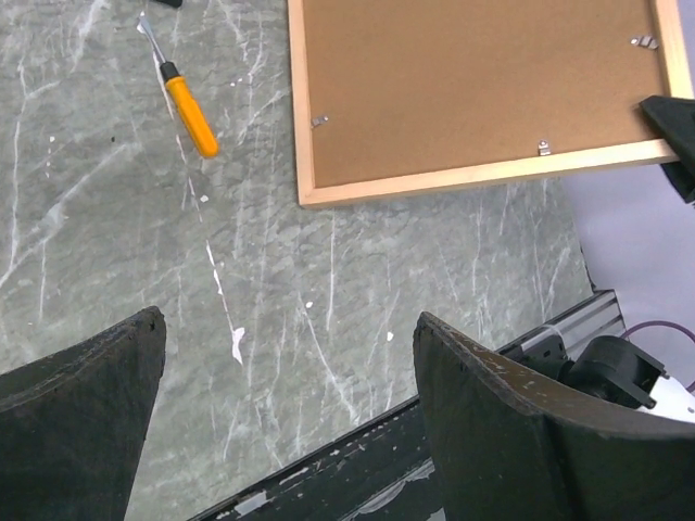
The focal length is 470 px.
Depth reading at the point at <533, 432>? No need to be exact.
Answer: Relative to the camera, the point at <533, 432> sits at a depth of 7 cm.
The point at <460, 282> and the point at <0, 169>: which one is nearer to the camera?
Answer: Measured from the camera, the closer of the point at <460, 282> and the point at <0, 169> is the point at <0, 169>.
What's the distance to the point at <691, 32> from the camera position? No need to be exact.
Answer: The camera is separated from the point at <691, 32> by 65 cm.
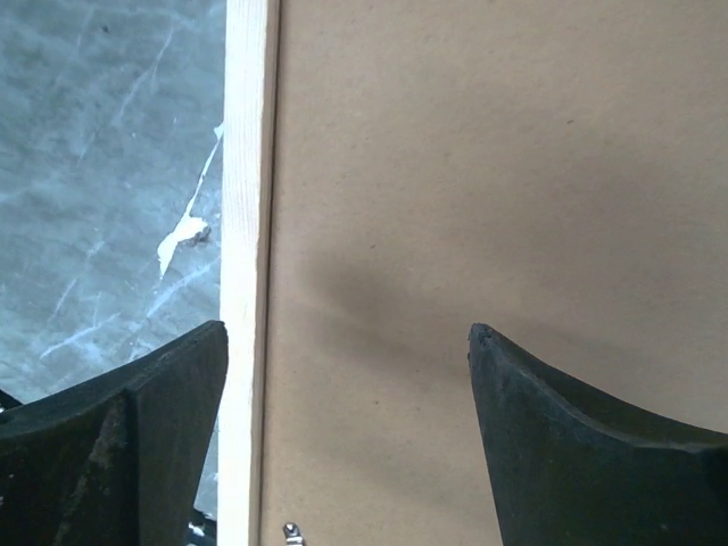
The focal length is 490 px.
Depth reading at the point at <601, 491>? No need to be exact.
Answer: Relative to the camera, the point at <601, 491> sits at a depth of 6 cm.
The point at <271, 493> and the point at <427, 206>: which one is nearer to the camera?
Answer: Measured from the camera, the closer of the point at <271, 493> and the point at <427, 206> is the point at <427, 206>.
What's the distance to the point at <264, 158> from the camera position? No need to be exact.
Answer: The camera is separated from the point at <264, 158> by 18 cm.
